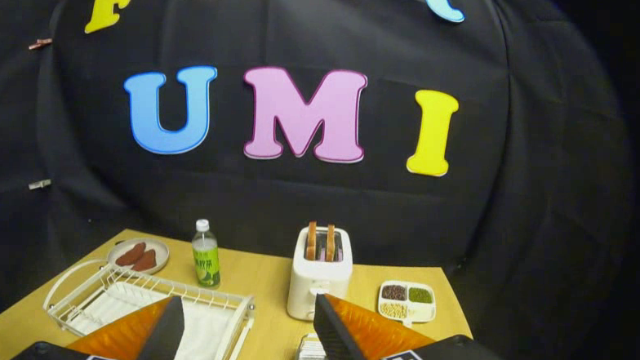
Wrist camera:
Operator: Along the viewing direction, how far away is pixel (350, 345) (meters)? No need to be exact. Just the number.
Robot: 0.09
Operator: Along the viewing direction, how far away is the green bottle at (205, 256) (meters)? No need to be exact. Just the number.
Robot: 0.52
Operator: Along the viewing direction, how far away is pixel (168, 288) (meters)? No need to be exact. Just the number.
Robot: 0.51
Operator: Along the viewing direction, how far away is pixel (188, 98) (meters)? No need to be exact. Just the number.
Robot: 0.68
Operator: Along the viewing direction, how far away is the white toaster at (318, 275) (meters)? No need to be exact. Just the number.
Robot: 0.46
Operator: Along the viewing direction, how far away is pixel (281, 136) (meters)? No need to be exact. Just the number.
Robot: 0.73
